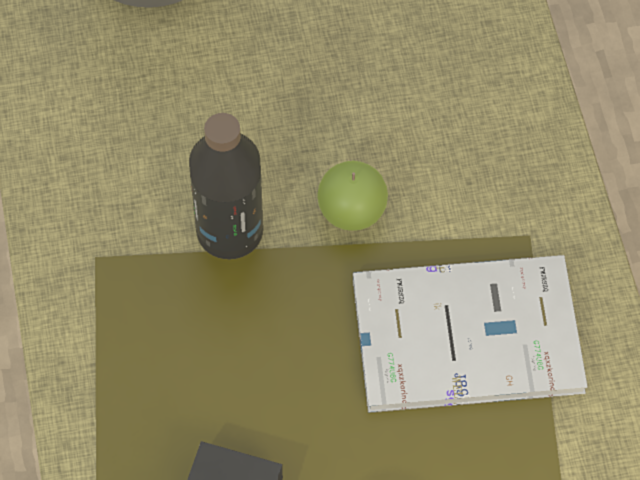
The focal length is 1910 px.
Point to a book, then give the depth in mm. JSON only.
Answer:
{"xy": [468, 333], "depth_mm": 1678}

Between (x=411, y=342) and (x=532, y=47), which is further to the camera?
(x=532, y=47)

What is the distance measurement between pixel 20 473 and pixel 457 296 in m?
0.908

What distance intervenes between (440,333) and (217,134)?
273mm

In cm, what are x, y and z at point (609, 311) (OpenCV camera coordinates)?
(25.9, 6.4, 170.7)

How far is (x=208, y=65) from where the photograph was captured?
72.02 inches

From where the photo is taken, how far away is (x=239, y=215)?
5.446 ft

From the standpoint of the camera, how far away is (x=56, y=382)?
1.671 metres

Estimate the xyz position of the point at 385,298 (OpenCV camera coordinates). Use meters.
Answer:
(0.058, 0.052, 1.694)

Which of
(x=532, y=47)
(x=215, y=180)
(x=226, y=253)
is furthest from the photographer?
(x=532, y=47)

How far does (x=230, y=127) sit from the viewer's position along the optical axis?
158.7 cm

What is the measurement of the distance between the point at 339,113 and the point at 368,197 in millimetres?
135

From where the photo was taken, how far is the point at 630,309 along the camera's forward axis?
67.24 inches

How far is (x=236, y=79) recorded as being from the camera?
1.822 meters

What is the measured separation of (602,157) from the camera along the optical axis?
2637mm

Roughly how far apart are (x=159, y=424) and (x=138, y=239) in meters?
0.185

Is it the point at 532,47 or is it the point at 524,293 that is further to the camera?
the point at 532,47

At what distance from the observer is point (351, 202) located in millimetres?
1698
